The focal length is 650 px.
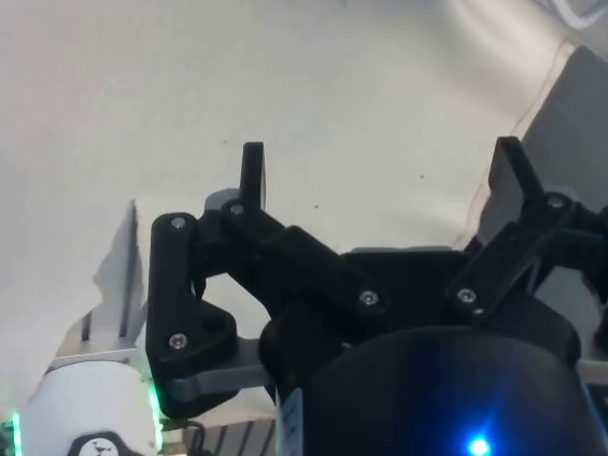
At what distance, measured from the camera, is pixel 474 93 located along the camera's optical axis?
0.67m

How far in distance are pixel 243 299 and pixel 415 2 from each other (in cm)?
37.0

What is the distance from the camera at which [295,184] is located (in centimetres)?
67.8

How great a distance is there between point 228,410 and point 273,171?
15.28 inches

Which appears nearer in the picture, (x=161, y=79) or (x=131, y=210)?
(x=161, y=79)

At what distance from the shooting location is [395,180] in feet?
2.37

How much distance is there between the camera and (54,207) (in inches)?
23.47

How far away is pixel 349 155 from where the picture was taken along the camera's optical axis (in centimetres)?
67.7

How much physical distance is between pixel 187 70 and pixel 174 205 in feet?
0.47

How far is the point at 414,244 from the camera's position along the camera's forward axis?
2.643ft

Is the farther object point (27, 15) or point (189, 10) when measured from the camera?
point (189, 10)

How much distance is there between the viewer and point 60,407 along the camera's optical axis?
0.68 m

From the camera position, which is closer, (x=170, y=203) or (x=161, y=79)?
(x=161, y=79)

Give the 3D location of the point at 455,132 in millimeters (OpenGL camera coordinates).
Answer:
(161, 101, -706)

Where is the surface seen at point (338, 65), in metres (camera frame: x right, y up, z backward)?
(0.031, 0.148, -0.600)

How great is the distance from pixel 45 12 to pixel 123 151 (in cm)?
13.5

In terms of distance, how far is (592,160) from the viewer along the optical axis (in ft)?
4.64

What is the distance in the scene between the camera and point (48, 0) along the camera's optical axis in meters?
0.48

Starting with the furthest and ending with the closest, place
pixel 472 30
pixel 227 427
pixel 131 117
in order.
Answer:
pixel 227 427, pixel 472 30, pixel 131 117

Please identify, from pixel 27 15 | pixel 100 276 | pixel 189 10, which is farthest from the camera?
pixel 100 276

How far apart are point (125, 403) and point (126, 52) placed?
14.98 inches

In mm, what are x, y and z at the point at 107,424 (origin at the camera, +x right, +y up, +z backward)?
(-206, -205, -679)

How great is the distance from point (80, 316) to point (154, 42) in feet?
1.01
